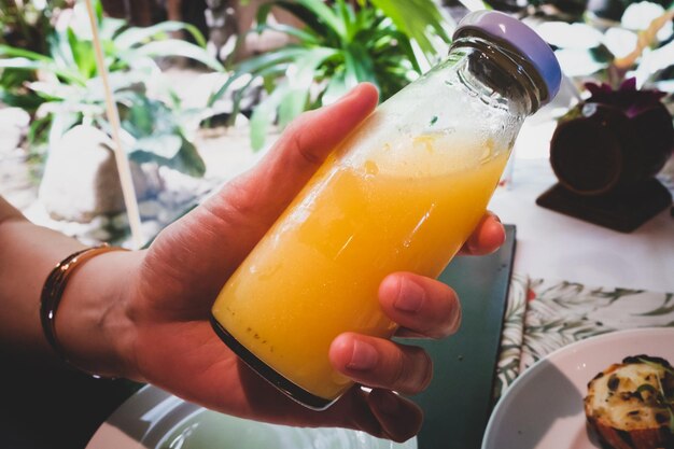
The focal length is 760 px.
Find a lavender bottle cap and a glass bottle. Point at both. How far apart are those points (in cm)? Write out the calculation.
Lavender bottle cap: at (517, 42), depth: about 28.1 cm
Glass bottle: at (383, 206), depth: about 28.2 cm
Gap across the image: about 7.9 cm
Depth gap = 28.2 - 28.1 = 0.1 cm
Straight-line distance = sqrt(gap across the image^2 + depth gap^2) = sqrt(7.9^2 + 0.1^2) = 7.9 cm
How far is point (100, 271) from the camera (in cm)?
37.7
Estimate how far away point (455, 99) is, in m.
0.303
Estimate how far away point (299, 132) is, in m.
0.316
